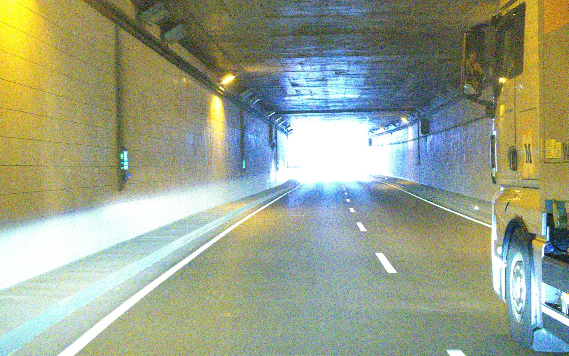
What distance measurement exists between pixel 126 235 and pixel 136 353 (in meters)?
8.86

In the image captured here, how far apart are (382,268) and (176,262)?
3.20 meters

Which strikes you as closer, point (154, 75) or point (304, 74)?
point (154, 75)

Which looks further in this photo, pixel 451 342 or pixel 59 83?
pixel 59 83

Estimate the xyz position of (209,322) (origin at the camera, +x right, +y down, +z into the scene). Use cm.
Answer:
(-70, 140, 969)

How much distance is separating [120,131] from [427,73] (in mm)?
21777

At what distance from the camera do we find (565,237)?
7744mm

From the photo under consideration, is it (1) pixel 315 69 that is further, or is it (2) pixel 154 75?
(1) pixel 315 69

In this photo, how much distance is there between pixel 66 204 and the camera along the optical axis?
12.9m

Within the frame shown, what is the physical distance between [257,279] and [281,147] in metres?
49.4

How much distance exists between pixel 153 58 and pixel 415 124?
51684mm

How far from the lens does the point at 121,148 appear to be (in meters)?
16.5

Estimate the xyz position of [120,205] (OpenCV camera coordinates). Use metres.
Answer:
(-2.61, 0.50, 16.36)

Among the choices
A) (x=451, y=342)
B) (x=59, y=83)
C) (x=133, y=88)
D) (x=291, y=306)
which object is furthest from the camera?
(x=133, y=88)

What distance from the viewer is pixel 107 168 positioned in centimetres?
1541

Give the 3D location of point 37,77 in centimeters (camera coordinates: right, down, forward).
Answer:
(-282, -110, 1169)

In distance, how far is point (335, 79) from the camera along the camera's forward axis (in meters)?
38.6

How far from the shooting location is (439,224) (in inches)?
979

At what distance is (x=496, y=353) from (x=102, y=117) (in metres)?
8.58

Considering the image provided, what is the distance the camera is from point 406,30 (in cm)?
2446

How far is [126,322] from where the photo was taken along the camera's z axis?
31.6ft

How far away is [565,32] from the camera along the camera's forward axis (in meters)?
6.98

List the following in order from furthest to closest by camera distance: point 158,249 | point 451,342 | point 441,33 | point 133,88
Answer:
point 441,33
point 133,88
point 158,249
point 451,342
